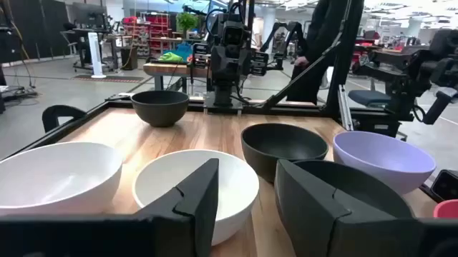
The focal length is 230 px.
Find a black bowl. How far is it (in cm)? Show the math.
Location: (159, 106)
Edges: (134, 108), (186, 108)
Apparent span = 186 - 134 = 52 px
True span ≈ 12.7 cm
Distance from the camera = focal length · true span / apparent span = 230 · 12.7 / 52 = 56.2 cm
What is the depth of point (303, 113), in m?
0.778
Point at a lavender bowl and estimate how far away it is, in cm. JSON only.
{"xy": [371, 152], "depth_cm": 45.1}
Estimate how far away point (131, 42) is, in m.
5.233
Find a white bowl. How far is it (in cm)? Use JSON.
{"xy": [172, 167], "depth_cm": 33.4}
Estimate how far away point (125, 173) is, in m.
0.406
